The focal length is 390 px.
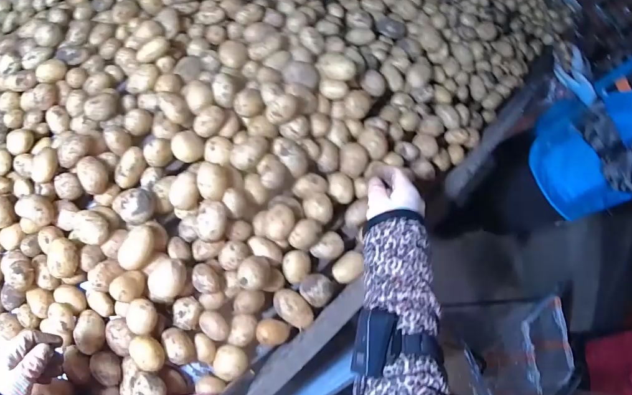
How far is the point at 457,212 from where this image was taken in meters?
1.51

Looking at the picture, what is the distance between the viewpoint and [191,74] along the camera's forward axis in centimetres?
60.6

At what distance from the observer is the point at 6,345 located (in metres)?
0.28

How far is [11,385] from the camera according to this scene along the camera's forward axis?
10.19 inches

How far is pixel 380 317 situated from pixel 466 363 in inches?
13.61

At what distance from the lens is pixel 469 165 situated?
0.69m

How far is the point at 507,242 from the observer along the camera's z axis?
5.533 ft

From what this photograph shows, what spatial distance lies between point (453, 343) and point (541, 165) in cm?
70.5

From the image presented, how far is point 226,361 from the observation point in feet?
1.56

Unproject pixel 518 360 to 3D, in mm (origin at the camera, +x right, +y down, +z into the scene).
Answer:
(550, 405, 849)

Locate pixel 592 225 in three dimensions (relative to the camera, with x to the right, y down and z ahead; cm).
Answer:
(166.6, 9.8, 185.7)

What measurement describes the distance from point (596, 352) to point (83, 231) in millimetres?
1954

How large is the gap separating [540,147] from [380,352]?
3.138 feet

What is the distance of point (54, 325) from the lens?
395 millimetres

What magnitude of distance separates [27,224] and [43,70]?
258 millimetres

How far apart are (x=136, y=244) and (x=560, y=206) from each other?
111.3 centimetres

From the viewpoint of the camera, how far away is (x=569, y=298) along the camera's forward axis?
72.34 inches

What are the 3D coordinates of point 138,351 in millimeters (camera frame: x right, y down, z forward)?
(-222, 190, 416)
